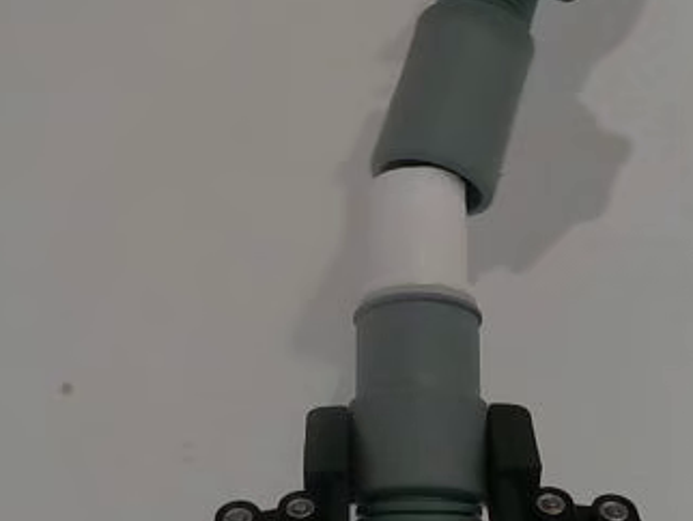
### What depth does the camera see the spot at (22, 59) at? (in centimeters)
Looks like 48.6 cm.

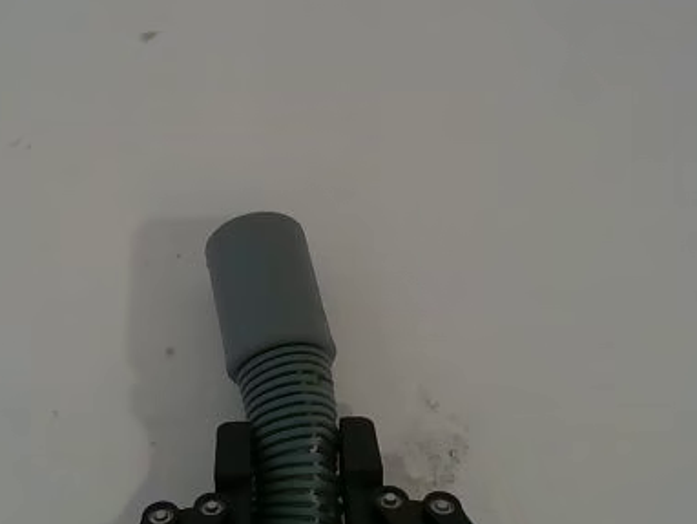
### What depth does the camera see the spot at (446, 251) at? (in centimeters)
Looks like 23.5 cm.

